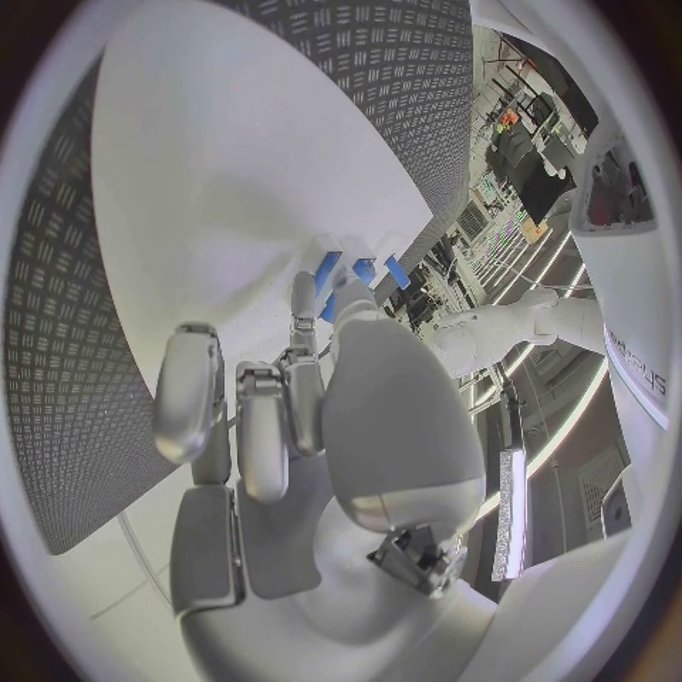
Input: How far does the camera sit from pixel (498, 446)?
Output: About 153.5 centimeters.
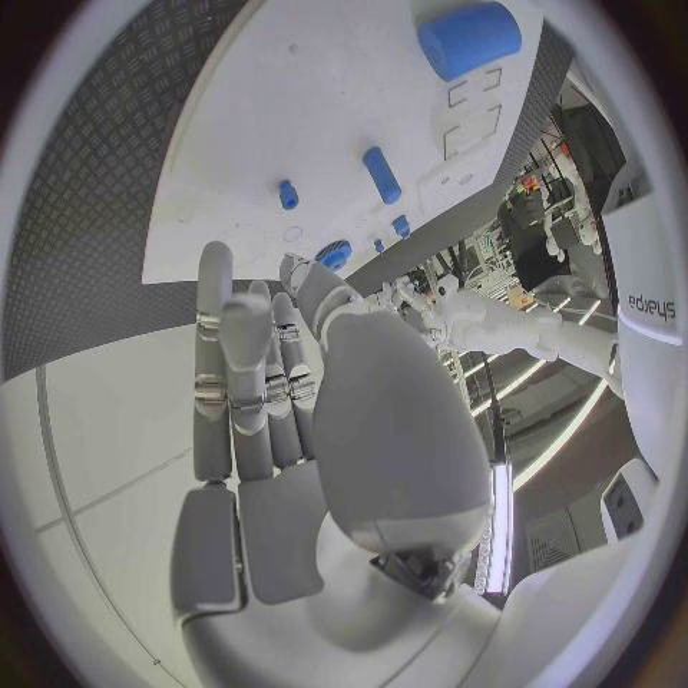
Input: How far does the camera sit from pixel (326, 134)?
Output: About 10.4 centimeters.
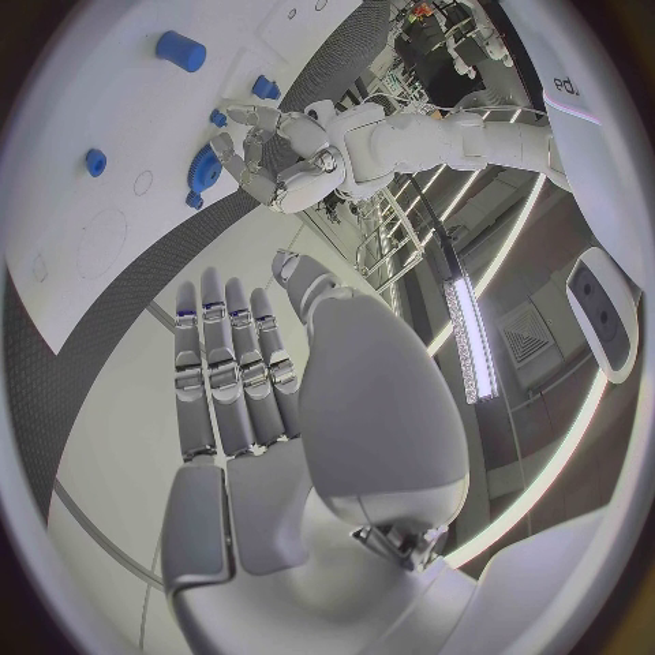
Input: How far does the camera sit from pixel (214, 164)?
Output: About 18.0 centimeters.
